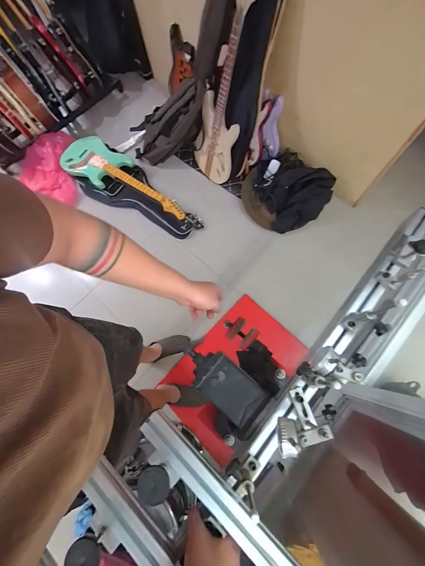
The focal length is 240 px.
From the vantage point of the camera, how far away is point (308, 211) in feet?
4.92

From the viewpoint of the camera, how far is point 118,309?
1.43m

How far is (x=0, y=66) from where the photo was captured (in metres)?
1.44

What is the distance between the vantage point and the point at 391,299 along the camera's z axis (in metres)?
1.34

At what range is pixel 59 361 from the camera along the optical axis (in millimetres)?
304

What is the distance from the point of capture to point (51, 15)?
1.50 metres

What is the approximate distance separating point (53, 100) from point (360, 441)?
2779 millimetres

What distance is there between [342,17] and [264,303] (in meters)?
1.38

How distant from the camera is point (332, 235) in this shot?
5.102ft

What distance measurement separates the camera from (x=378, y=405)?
0.87 meters

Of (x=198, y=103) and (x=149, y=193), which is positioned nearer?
(x=198, y=103)

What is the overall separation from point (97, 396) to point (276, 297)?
4.568 ft

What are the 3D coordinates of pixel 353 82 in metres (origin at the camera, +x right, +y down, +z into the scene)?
(0.702, -0.997, 1.219)

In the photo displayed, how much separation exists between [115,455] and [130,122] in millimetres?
2106

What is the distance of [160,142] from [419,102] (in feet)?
4.58

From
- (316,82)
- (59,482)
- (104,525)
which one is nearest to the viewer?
(59,482)

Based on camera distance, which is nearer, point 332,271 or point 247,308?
point 247,308

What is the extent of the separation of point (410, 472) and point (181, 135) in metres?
1.97

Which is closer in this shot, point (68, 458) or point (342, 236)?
point (68, 458)

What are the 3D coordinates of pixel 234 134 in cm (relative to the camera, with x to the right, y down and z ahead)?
(12.4, -84.0, 138.1)

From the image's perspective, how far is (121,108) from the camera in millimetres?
1954

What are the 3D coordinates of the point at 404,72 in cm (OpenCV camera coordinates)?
(87.3, -96.1, 111.6)

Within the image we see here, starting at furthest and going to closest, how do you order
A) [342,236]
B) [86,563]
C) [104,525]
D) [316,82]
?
1. [342,236]
2. [316,82]
3. [104,525]
4. [86,563]
